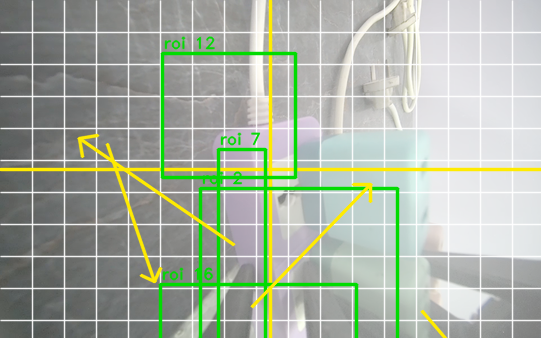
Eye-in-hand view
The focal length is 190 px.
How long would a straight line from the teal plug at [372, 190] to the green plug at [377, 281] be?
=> 0.035 m
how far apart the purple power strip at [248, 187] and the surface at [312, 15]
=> 0.137 m
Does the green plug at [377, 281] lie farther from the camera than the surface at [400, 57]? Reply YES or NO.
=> NO
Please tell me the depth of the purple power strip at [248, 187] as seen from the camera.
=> 0.078 m
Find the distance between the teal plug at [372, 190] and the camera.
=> 0.065 m
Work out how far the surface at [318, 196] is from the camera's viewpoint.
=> 0.083 m
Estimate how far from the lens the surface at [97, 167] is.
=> 0.064 m
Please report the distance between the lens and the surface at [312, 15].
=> 0.143 m
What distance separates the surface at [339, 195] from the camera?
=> 0.075 m
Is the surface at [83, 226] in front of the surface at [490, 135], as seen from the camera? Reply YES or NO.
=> YES
